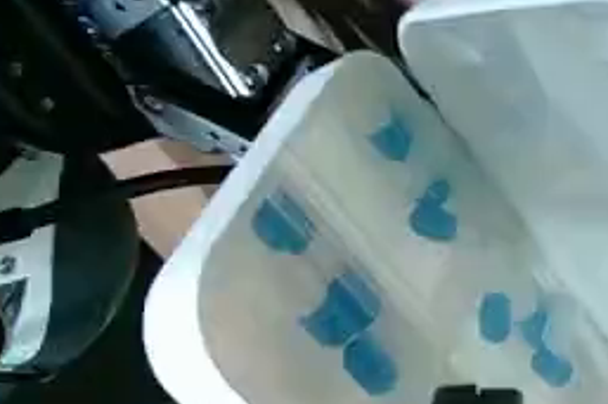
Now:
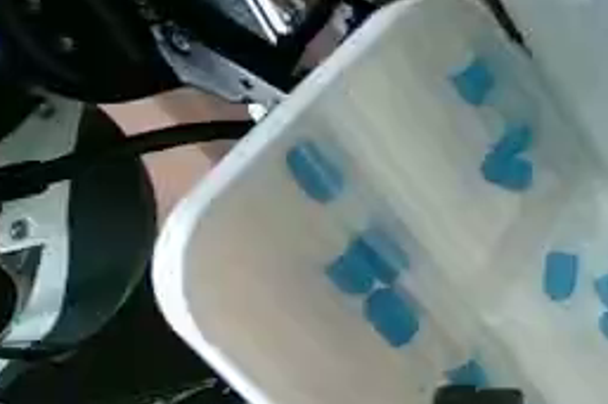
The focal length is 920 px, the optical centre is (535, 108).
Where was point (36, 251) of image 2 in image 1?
[21, 284]
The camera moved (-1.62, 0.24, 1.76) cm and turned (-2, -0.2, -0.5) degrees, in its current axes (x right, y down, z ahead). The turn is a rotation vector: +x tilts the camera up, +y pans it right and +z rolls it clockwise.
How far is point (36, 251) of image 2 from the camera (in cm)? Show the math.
Same point in image 1: (21, 284)
Lens distortion: small
Without the rotation = (21, 284) rotated by (2, 0.2, 0.5) degrees = (27, 246)
Parallax in x = 27 − 36 = -9 px, too small to triangulate
Estimated depth ≈ 29.2 cm
